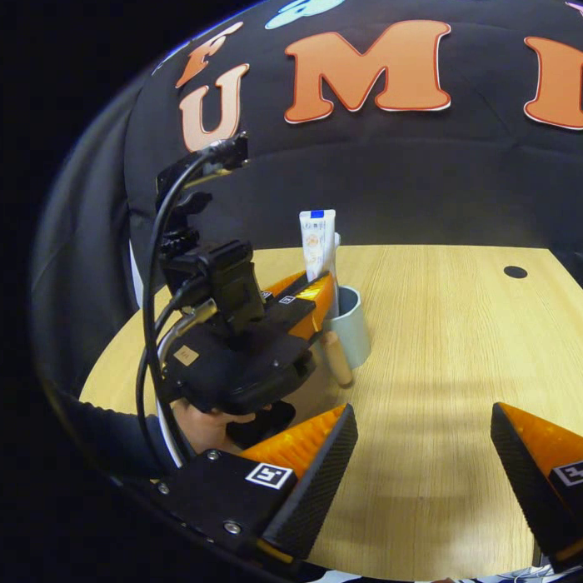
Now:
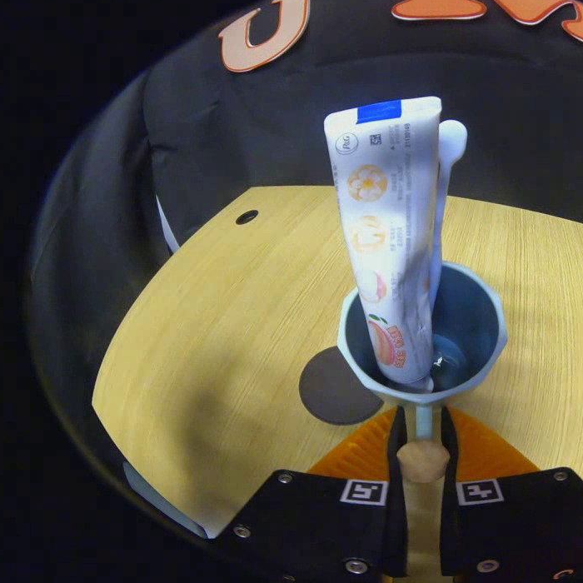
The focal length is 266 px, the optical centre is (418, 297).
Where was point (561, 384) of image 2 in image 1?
[403, 326]
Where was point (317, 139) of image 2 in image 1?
[252, 216]
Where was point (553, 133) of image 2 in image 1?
[397, 192]
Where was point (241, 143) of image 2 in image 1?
[196, 218]
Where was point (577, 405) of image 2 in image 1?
[415, 334]
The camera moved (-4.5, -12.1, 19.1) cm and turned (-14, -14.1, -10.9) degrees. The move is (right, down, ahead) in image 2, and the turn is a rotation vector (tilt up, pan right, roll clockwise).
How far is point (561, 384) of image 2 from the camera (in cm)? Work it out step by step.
Match in image 1: (403, 326)
Lens distortion: too large to triangulate
Depth ≈ 18.4 cm
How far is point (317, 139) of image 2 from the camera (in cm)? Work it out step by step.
Match in image 1: (252, 216)
Lens distortion: too large to triangulate
Depth ≈ 39.1 cm
